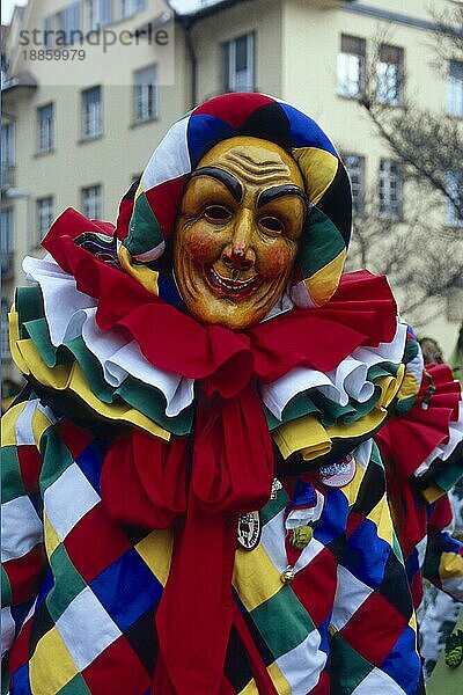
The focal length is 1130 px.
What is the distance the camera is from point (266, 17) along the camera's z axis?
50.6ft

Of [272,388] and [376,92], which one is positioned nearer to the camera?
[272,388]

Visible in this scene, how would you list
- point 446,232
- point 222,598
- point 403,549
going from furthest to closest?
point 446,232, point 403,549, point 222,598

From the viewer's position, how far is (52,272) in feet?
7.13

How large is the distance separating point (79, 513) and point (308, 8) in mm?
14115

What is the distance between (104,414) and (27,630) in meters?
0.48

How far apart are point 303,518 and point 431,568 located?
1374 millimetres

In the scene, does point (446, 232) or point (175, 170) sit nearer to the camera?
point (175, 170)

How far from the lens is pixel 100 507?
2.04 m

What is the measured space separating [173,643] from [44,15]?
18.7 m

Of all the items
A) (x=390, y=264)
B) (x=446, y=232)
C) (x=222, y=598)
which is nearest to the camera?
(x=222, y=598)

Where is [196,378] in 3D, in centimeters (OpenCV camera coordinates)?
(-6, 5, 196)

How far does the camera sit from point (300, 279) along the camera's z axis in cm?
216

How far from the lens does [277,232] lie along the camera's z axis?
213 centimetres

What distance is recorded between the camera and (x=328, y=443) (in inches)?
79.4

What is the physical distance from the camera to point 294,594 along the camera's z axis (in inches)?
81.0

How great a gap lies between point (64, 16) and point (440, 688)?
1709 centimetres

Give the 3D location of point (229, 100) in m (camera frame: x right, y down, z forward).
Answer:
(0.00, -0.46, 2.12)

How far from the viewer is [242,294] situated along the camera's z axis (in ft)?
6.92

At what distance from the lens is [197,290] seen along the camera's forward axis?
211cm

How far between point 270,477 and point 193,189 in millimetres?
558

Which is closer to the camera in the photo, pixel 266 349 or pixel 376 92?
pixel 266 349

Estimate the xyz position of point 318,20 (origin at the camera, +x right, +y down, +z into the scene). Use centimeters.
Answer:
(119, -446, 1538)
